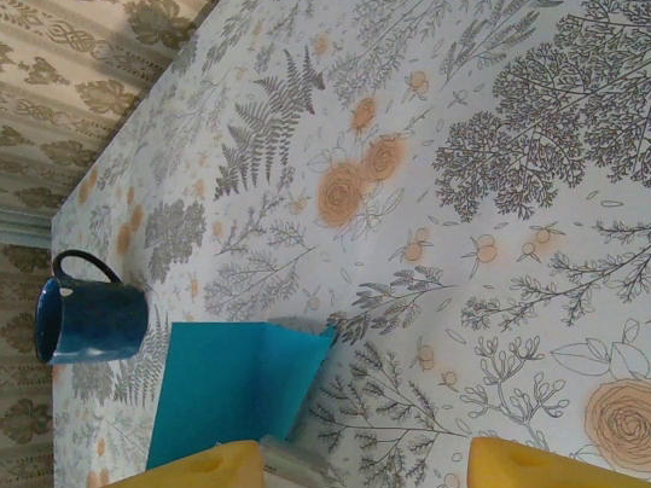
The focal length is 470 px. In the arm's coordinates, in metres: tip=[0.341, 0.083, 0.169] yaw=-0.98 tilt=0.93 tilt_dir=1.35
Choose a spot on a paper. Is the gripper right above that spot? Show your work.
Paper: at (237, 378)
Going straight down, the gripper lands at: (603, 406)
Gap right in the picture ≈ -0.220 m
Gap up in the picture ≈ 0.014 m
Picture right, in the arm's axes = (cos(yaw), sin(yaw)) = (cos(-0.98), sin(-0.98)) = (0.557, -0.830)
Picture up, in the arm's axes = (-sin(yaw), cos(yaw)) = (0.830, 0.557)
Move = gap right × picture right + gap up × picture up = -0.220 × (0.557, -0.830) + 0.014 × (0.830, 0.557) = (-0.111, 0.190) m
Target = tip + move = (0.341, 0.083) + (-0.111, 0.190) = (0.230, 0.273) m
Distance to move = √((-0.111)² + 0.190²) = 0.220 m
Lined up (within 0.02 m)? 0.220 ≥ 0.02, so no
